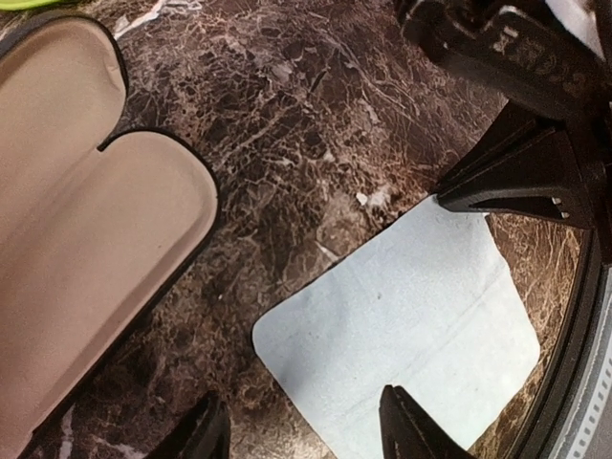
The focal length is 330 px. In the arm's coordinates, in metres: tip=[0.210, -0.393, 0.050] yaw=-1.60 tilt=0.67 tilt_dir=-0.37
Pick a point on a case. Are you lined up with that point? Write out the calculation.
Case: pixel (102, 225)
Where the gripper would land, going straight down: (282, 378)
Gap right in the picture: about -0.073 m
Gap up in the picture: about 0.061 m
Picture right, in the arm's axes = (cos(yaw), sin(yaw)) = (cos(-1.60), sin(-1.60)) = (-0.029, -1.000)
Picture up, in the arm's axes = (-sin(yaw), cos(yaw)) = (1.000, -0.029)
Move = gap right * picture right + gap up * picture up = -0.073 * (-0.029, -1.000) + 0.061 * (1.000, -0.029) = (0.063, 0.071) m
New position = tip + move = (0.210, -0.393) + (0.063, 0.071) = (0.273, -0.322) m
Distance to move = sqrt(0.063^2 + 0.071^2) = 0.095 m
Lined up (within 0.02 m)? 0.095 >= 0.02, so no
